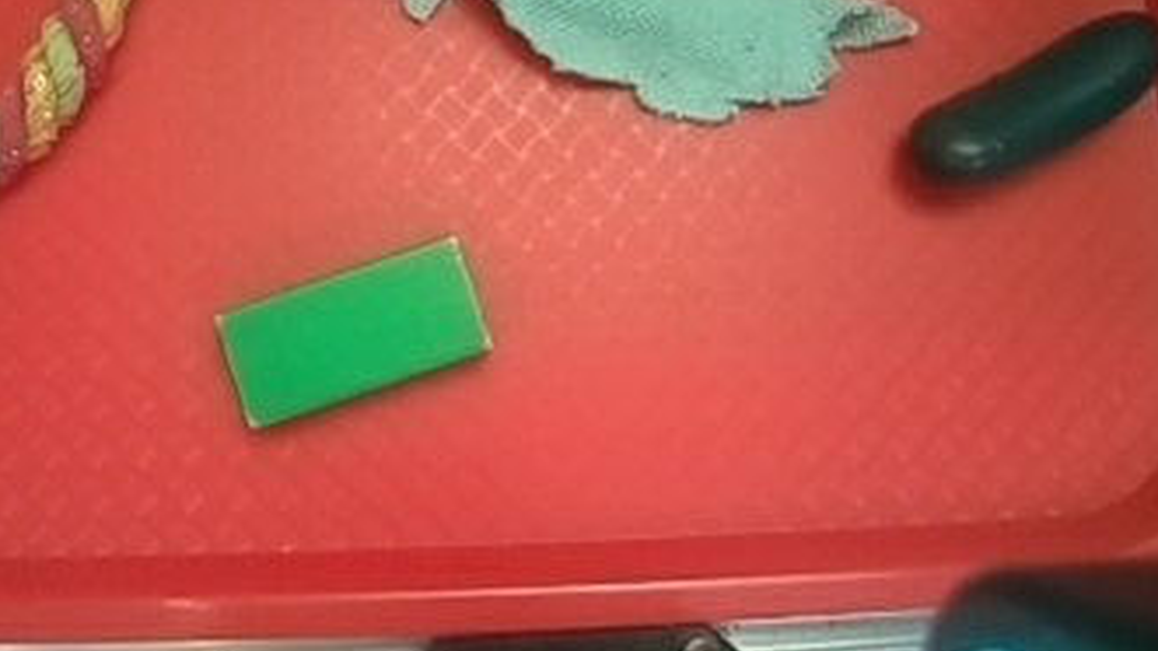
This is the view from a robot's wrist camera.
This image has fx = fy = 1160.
<question>With the origin at the bright green block at [351, 330] and x increasing to the left in the image, is the plastic pickle's x coordinate positive or negative? Format: JSON</question>
<answer>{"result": "negative"}</answer>
<question>To drag a cursor across this photo from the plastic pickle to the bright green block at [351, 330], which way would you move the mouse, left or right? Format: JSON</question>
<answer>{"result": "left"}</answer>
